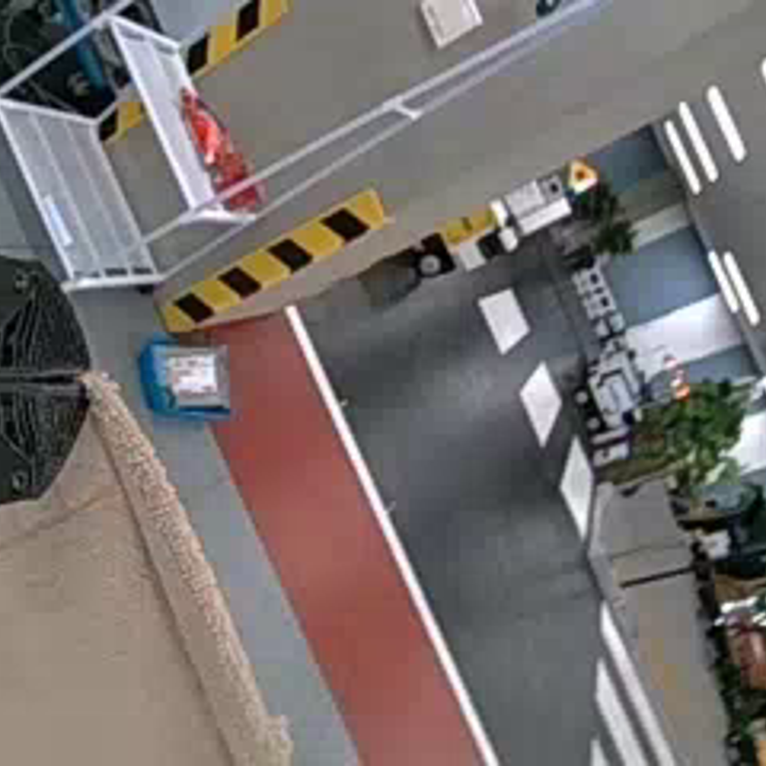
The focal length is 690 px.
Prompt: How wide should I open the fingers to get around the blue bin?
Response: 0.26 m

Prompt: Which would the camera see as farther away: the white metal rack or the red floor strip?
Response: The red floor strip

